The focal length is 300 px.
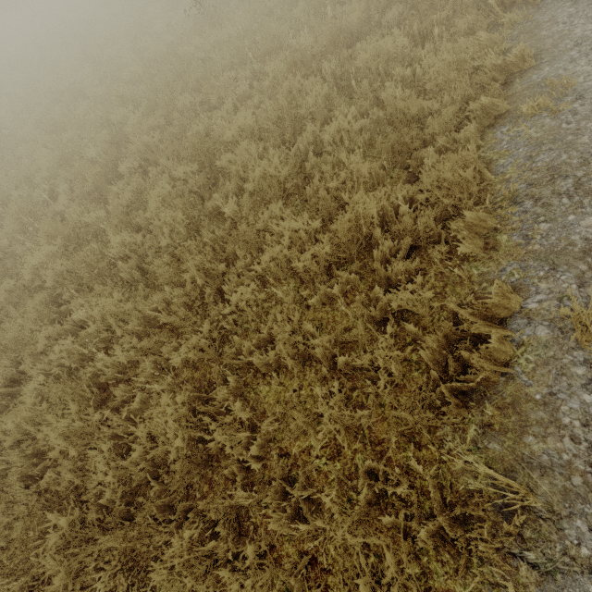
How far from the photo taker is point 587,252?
2297mm

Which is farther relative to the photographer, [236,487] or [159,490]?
[159,490]

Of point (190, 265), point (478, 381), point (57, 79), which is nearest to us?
point (478, 381)

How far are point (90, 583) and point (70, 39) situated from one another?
25.6 m

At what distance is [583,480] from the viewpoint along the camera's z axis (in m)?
1.73

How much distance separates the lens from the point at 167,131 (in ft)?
21.4

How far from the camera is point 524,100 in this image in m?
3.44

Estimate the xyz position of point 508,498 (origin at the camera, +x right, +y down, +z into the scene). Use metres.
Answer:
(1.26, 1.20, 1.76)

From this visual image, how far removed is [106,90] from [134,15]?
9255 millimetres

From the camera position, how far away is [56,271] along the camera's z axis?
16.0 ft

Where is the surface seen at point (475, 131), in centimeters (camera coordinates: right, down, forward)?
(223, -203, 366)

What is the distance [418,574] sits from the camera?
6.86 feet

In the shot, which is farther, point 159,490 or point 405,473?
point 159,490

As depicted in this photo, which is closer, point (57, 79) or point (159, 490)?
point (159, 490)

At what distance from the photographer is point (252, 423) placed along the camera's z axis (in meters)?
3.03

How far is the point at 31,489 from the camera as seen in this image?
3195mm

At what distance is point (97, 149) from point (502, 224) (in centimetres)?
843

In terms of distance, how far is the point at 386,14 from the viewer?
5625 mm

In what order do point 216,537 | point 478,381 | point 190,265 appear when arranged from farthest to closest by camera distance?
point 190,265, point 216,537, point 478,381

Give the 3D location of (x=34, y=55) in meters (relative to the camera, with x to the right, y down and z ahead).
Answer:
(-16.75, -15.44, 18.97)

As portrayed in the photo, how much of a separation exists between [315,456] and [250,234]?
8.47ft

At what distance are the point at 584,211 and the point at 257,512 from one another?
149 inches
